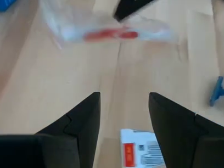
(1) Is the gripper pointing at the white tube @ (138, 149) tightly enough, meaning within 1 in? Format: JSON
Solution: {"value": false}
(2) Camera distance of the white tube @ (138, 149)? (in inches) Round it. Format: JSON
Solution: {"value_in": 6}
